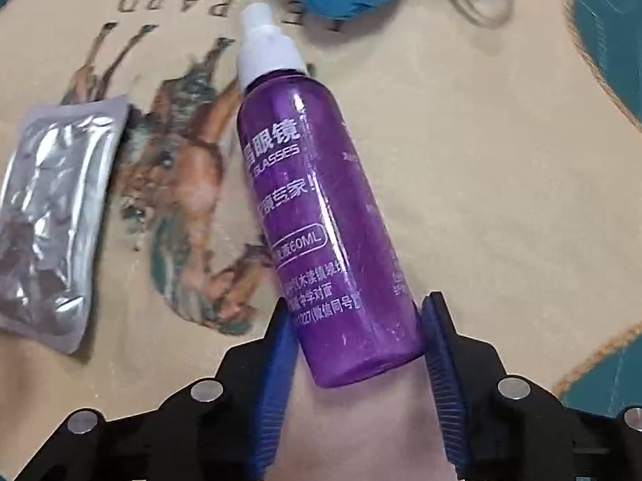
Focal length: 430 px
Find the true width of the purple spray bottle at (321, 191). No need to be exact.
3 centimetres
closer to camera: the purple spray bottle at (321, 191) or the patterned blanket at (501, 163)?
(A) the patterned blanket
(B) the purple spray bottle
(B)
Depth estimate for the foil packet at (50, 218), please.
(A) 12 centimetres
(B) 23 centimetres
(C) 7 centimetres
(A)
